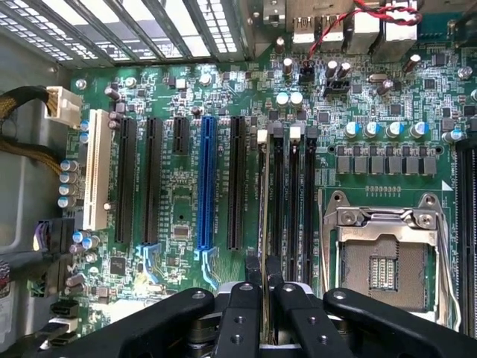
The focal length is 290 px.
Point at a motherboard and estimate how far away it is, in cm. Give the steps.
Position in the image: (315, 163)
Opposite edges: (60, 188), (456, 180)
Apparent size = √((456 - 60)² + (188 - 180)²) = 396 px
True size ≈ 27.1 cm
Distance = focal length × true size / apparent size = 290 × 27.1 / 396 = 19.8 cm
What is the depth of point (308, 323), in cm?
8.5
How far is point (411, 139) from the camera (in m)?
0.19
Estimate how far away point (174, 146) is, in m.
0.20
